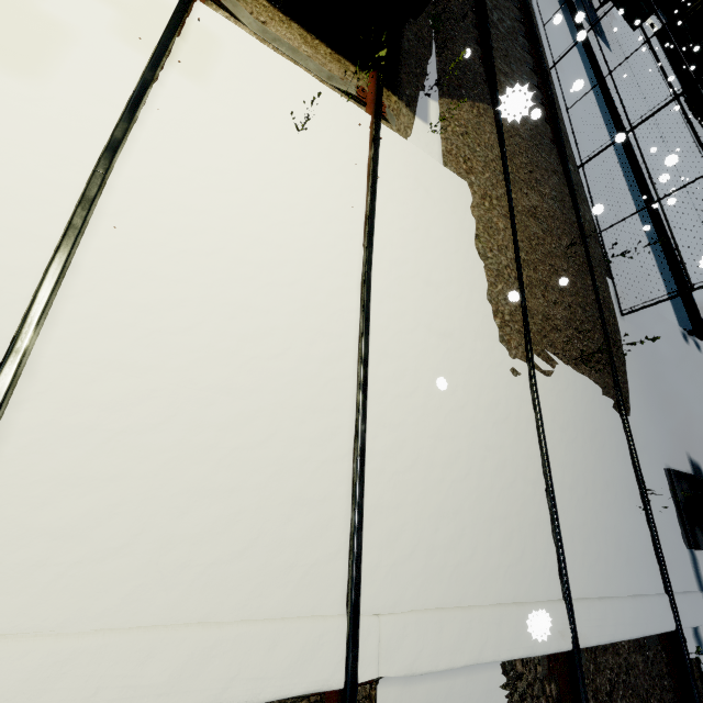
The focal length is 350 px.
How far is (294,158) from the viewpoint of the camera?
337 cm

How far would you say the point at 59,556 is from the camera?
1697mm

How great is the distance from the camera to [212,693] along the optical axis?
1795 millimetres

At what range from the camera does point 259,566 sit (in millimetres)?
2115

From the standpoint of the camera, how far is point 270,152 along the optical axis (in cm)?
324

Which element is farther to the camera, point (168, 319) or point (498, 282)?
point (498, 282)

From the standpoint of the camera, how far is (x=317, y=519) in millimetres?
2395

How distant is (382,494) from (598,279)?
5854mm

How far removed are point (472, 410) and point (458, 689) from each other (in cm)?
221

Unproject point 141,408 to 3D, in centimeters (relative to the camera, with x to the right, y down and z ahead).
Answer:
(-123, 33, 205)

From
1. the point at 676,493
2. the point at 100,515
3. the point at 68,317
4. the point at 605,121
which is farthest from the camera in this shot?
the point at 605,121

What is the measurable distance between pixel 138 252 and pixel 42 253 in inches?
19.4

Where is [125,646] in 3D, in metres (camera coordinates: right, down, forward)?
(-1.08, 1.41, 1.68)

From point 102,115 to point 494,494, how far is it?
4.43 metres

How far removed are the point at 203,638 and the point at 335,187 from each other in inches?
143

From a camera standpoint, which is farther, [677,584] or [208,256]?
[677,584]

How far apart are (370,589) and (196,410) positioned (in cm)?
170

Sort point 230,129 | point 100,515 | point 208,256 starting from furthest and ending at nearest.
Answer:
point 230,129
point 208,256
point 100,515

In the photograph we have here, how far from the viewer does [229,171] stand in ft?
9.59

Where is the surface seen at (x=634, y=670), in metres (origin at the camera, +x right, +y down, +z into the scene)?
(3.02, 3.41, 3.75)

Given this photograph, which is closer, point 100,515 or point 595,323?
point 100,515

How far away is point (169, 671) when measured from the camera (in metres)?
1.73

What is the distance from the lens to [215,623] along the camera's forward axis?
1.91 m
